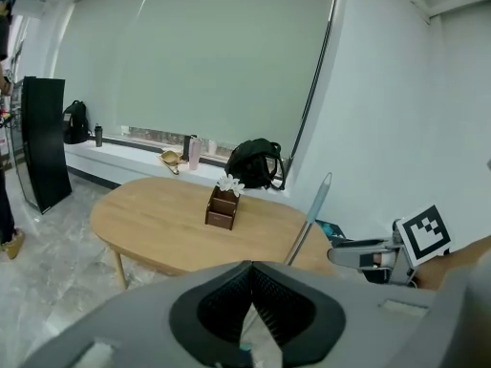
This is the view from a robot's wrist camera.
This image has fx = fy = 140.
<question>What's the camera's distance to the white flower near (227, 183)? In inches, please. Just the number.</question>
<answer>21.7</answer>
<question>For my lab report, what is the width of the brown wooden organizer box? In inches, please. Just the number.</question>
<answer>4.0</answer>
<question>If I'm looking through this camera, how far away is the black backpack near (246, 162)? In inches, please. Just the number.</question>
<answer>36.6</answer>
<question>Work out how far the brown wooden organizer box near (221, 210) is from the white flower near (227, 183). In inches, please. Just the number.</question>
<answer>4.3</answer>
